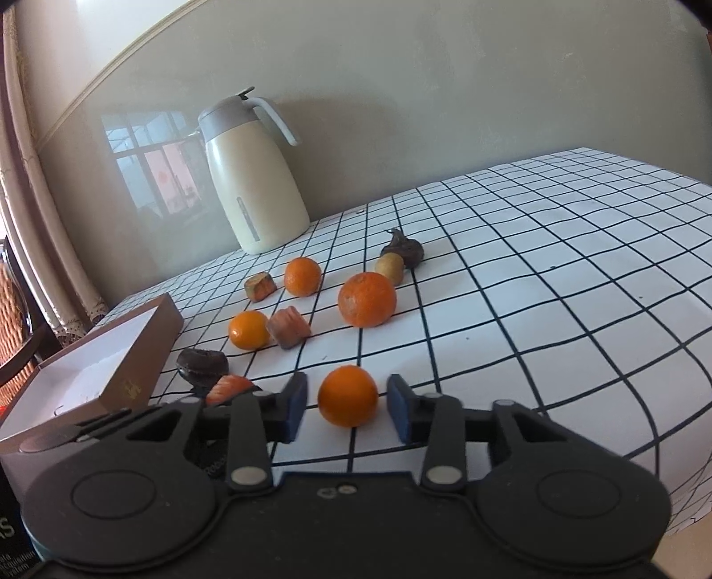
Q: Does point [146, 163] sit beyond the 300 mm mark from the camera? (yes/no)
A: Yes.
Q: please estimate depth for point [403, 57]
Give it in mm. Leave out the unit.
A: 461
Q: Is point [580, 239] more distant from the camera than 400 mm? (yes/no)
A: No.
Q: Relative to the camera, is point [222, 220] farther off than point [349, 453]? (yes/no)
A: Yes.
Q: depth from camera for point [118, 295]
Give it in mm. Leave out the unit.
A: 741
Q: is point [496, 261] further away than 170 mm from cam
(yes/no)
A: Yes.
